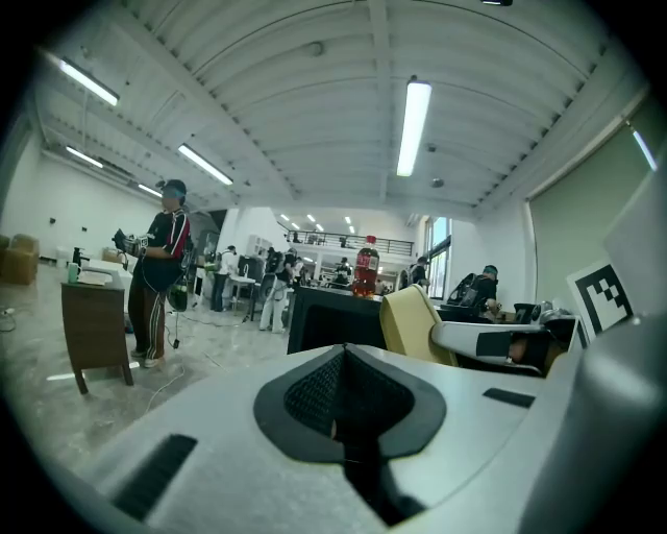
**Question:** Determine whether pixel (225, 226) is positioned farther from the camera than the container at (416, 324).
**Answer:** yes

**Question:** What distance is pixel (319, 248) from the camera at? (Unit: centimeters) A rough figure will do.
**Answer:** 465 centimeters

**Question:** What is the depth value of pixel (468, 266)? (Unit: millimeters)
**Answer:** 2561 millimeters

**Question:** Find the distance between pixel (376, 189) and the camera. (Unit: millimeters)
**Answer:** 2683 millimeters

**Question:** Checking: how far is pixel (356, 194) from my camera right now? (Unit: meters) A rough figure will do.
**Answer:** 2.90 meters

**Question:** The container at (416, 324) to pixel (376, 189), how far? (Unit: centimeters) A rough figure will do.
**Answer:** 300 centimeters

